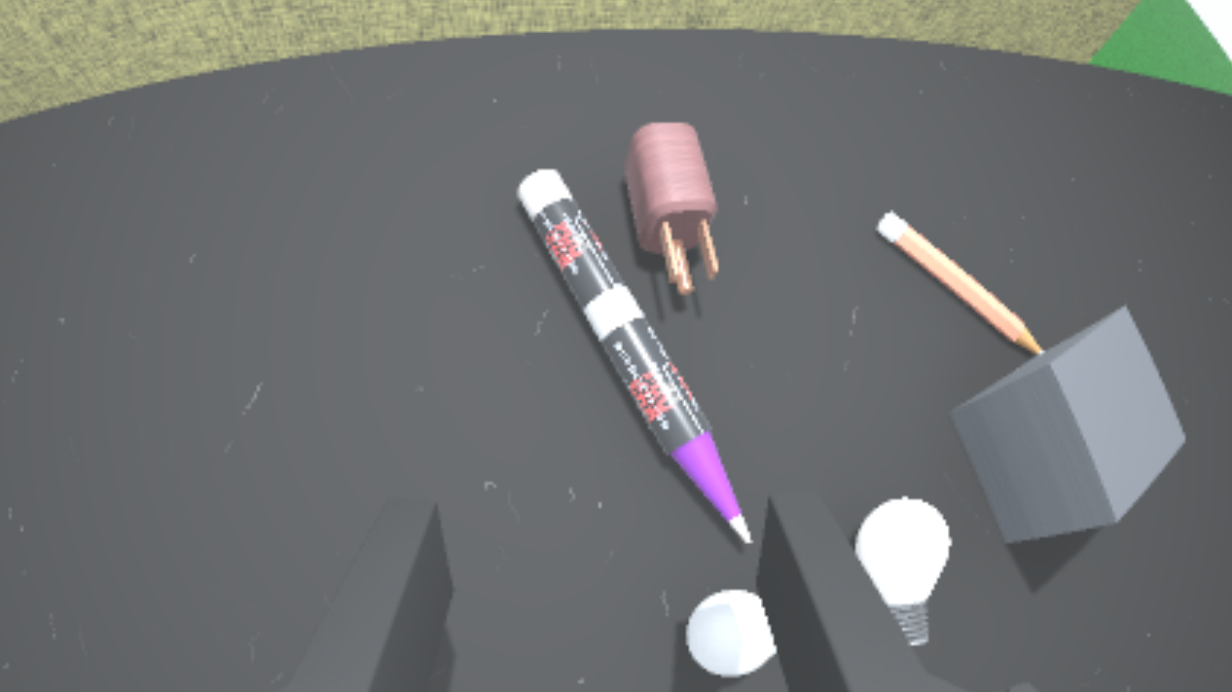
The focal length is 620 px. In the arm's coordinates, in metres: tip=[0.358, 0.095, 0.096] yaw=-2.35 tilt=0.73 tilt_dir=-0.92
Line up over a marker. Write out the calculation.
Marker: at (629, 340)
Going straight down, the gripper lands at: (575, 554)
Error right in the image ≈ 0.015 m
Error up in the image ≈ 0.063 m
Image right, in the arm's axes = (cos(yaw), sin(yaw)) = (cos(-2.35), sin(-2.35)) = (-0.703, -0.711)
Image up, in the arm's axes = (-sin(yaw), cos(yaw)) = (0.711, -0.703)
Move = error right × image right + error up × image up = 0.015 × (-0.703, -0.711) + 0.063 × (0.711, -0.703) = (0.034, -0.055) m
Goal = tip + move = (0.358, 0.095) + (0.034, -0.055) = (0.392, 0.040) m
Distance to move = √(0.034² + (-0.055)²) = 0.065 m
Lined up before the move (within 0.02 m)? 0.065 ≥ 0.02, so no
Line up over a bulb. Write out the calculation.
Bulb: at (731, 635)
Going straight down, the gripper lands at: (575, 554)
Error right in the image ≈ 0.038 m
Error up in the image ≈ -0.024 m
Image right, in the arm's axes = (cos(yaw), sin(yaw)) = (cos(-2.35), sin(-2.35)) = (-0.703, -0.711)
Image up, in the arm's axes = (-sin(yaw), cos(yaw)) = (0.711, -0.703)
Move = error right × image right + error up × image up = 0.038 × (-0.703, -0.711) + (-0.024) × (0.711, -0.703) = (-0.044, -0.010) m
Goal = tip + move = (0.358, 0.095) + (-0.044, -0.010) = (0.314, 0.085) m
Distance to move = √((-0.044)² + (-0.010)²) = 0.045 m
Lined up before the move (within 0.02 m)? 0.045 ≥ 0.02, so no
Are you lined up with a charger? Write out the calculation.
Charger: at (672, 197)
Going straight down, the gripper lands at: (575, 554)
Error right in the image ≈ 0.028 m
Error up in the image ≈ 0.103 m
Image right, in the arm's axes = (cos(yaw), sin(yaw)) = (cos(-2.35), sin(-2.35)) = (-0.703, -0.711)
Image up, in the arm's axes = (-sin(yaw), cos(yaw)) = (0.711, -0.703)
Move = error right × image right + error up × image up = 0.028 × (-0.703, -0.711) + 0.103 × (0.711, -0.703) = (0.054, -0.092) m
Goal = tip + move = (0.358, 0.095) + (0.054, -0.092) = (0.412, 0.003) m
Distance to move = √(0.054² + (-0.092)²) = 0.107 m
Lined up (within 0.02 m)? 0.107 ≥ 0.02, so no
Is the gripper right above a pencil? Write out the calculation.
Pencil: at (956, 281)
Going straight down, the gripper lands at: (575, 554)
Error right in the image ≈ 0.150 m
Error up in the image ≈ 0.090 m
Image right, in the arm's axes = (cos(yaw), sin(yaw)) = (cos(-2.35), sin(-2.35)) = (-0.703, -0.711)
Image up, in the arm's axes = (-sin(yaw), cos(yaw)) = (0.711, -0.703)
Move = error right × image right + error up × image up = 0.150 × (-0.703, -0.711) + 0.090 × (0.711, -0.703) = (-0.041, -0.170) m
Goal = tip + move = (0.358, 0.095) + (-0.041, -0.170) = (0.317, -0.075) m
Distance to move = √((-0.041)² + (-0.170)²) = 0.175 m
Lined up (within 0.02 m)? 0.175 ≥ 0.02, so no
